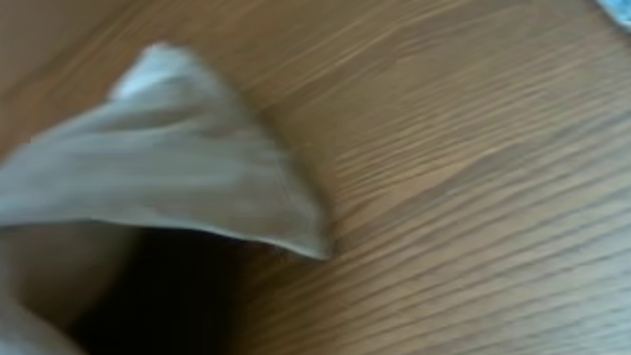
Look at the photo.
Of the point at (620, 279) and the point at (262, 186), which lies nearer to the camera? The point at (620, 279)
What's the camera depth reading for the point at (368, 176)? Approximately 0.400m
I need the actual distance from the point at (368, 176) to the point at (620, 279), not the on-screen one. Approximately 0.168m
